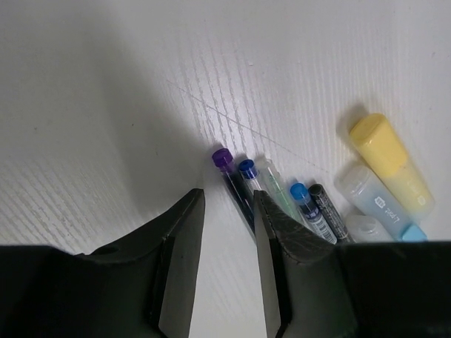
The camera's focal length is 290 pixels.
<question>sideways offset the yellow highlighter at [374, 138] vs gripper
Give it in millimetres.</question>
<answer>Around 83 mm to the right.</answer>
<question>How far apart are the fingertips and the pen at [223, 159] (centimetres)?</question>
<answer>2 cm away.</answer>
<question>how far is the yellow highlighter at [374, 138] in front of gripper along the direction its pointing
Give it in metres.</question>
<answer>Around 0.03 m to go.</answer>
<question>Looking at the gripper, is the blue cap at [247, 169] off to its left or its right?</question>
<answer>For the blue cap at [247, 169], it's right.</answer>
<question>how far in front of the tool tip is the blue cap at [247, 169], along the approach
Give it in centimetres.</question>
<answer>About 1 cm along the axis.</answer>
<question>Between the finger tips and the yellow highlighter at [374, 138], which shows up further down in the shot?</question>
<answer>In the shot, the finger tips appear further down.</answer>
